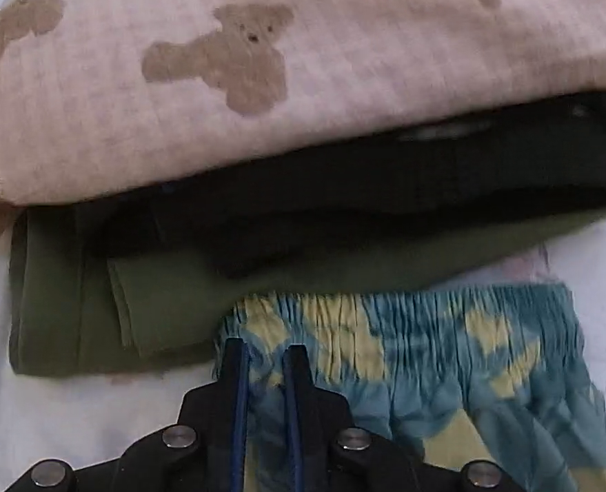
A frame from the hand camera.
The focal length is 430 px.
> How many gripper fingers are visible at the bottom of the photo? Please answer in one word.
Two
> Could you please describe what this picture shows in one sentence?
A black robotic gripper is positioned over a teal and yellow item with a gathered elastic edge, with folded dark green fabric and a bear-patterned cloth lying beyond it.
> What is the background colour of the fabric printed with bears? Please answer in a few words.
Pale pink
> Is pixel x=160, y=37 nearer to the camera than the olive garment located at x=72, y=308, or the other way round?
pixel x=160, y=37
> Would you say the pants located at x=458, y=397 sits under 60 mm away from the camera?
nope
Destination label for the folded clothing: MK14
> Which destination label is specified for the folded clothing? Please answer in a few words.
MK14
